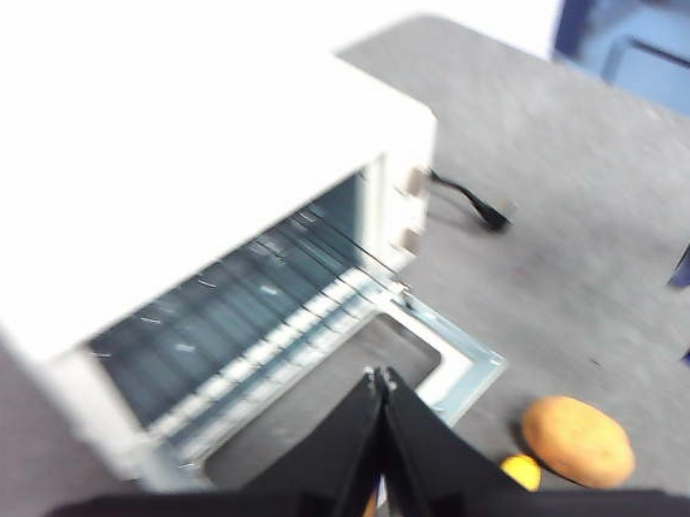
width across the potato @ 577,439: 6.5 centimetres
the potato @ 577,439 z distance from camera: 45.3 centimetres
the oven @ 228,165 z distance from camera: 43.0 centimetres
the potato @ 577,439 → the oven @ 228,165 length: 35.9 centimetres
